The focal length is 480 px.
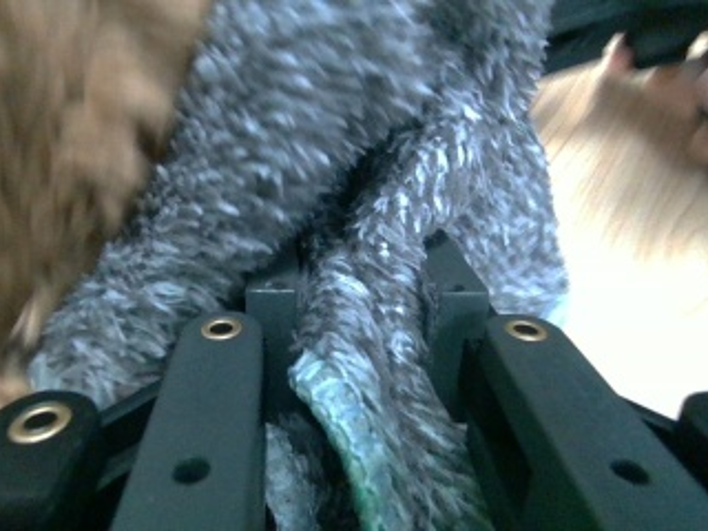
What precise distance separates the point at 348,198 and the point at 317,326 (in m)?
0.030

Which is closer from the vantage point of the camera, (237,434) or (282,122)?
(237,434)

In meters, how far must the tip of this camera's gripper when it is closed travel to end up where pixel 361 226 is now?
0.014

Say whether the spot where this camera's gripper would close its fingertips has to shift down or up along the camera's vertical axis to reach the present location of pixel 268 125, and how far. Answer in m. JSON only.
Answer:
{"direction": "up", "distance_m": 0.024}

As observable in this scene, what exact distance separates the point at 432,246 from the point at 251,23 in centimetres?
5.3

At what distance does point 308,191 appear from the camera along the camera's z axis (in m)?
0.091

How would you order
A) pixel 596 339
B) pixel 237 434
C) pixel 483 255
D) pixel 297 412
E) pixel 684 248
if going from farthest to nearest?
pixel 684 248 → pixel 596 339 → pixel 483 255 → pixel 297 412 → pixel 237 434

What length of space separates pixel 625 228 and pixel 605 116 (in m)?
0.057

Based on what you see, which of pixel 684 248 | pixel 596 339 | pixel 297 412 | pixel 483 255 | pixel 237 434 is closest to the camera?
pixel 237 434

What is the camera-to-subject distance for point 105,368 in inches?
3.27

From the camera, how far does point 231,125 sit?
93mm

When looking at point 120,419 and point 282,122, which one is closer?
point 120,419

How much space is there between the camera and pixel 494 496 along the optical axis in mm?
70

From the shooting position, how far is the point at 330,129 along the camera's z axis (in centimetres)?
9.1

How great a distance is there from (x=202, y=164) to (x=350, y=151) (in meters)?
0.028

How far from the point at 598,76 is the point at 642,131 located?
0.033 metres

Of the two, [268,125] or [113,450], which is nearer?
[113,450]

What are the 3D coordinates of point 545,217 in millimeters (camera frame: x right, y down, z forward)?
(45, -11, 118)

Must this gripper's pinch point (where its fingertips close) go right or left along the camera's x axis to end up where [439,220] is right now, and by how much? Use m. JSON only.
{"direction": "right", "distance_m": 0.021}

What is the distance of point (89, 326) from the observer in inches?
3.37

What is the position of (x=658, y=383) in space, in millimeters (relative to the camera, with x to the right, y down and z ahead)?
(89, 35, 148)

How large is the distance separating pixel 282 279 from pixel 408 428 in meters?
0.034

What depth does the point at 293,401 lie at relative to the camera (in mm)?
83

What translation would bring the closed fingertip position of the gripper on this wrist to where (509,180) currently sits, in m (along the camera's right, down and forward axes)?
(0.040, -0.015, 0.006)

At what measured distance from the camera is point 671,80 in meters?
0.197

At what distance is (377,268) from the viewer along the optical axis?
3.63 inches

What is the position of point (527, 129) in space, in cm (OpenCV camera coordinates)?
(4.1, -3.2, 11.6)
